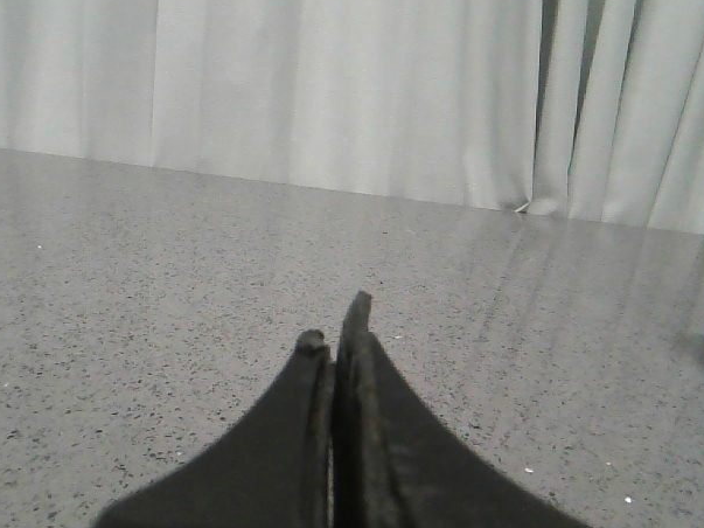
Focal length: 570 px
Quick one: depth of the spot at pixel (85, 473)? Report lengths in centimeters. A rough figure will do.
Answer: About 24 centimeters.
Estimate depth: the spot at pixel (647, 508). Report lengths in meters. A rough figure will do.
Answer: 0.26 meters from the camera.
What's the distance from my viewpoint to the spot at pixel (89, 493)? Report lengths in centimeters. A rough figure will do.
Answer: Looks like 23 centimeters.
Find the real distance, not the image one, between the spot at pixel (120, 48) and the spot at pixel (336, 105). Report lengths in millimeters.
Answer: About 282 millimeters.
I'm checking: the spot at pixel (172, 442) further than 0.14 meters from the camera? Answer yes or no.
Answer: yes
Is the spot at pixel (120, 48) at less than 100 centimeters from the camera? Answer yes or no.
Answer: yes
